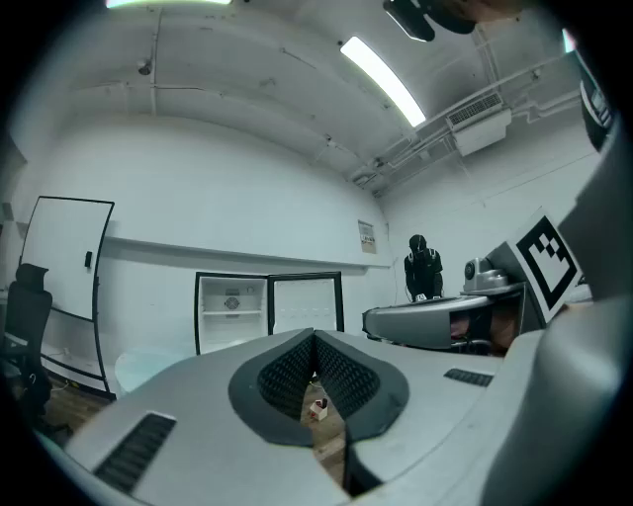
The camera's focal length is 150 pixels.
> Where in the image do you see a fridge, and how far from the camera (in meters)?
column 232, row 311, 0.83 meters
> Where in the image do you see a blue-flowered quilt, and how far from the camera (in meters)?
I don't see the blue-flowered quilt anywhere in the frame.
